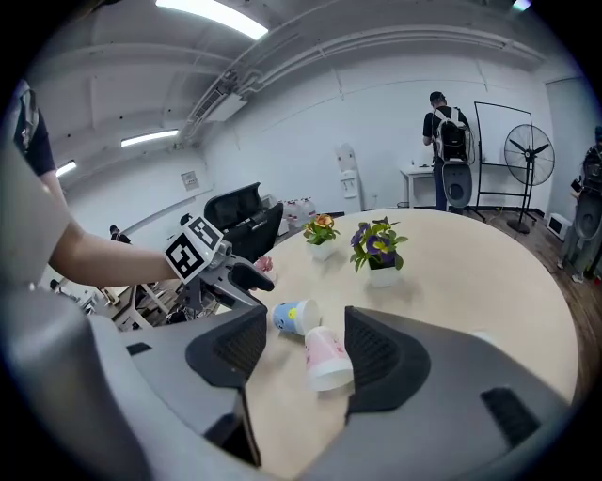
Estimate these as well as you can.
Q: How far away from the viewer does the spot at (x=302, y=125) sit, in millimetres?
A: 2164 millimetres
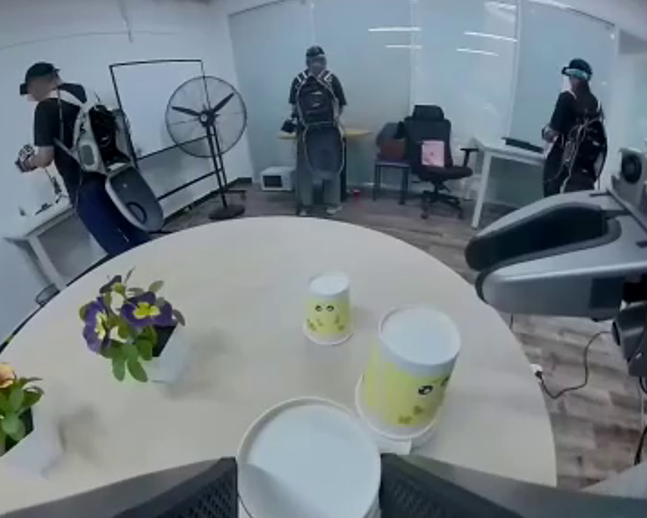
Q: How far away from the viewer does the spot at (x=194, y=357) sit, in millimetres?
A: 346 millimetres
